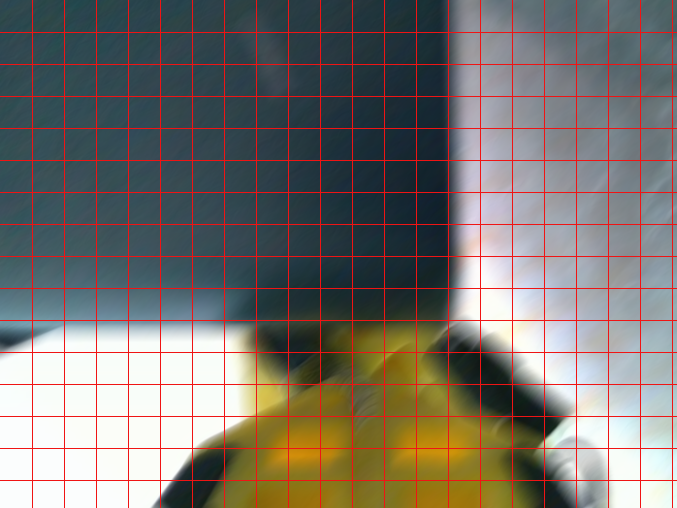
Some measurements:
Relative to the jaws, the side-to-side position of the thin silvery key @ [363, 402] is 1 millimetre left.
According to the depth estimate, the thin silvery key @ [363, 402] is 82 millimetres from the camera.
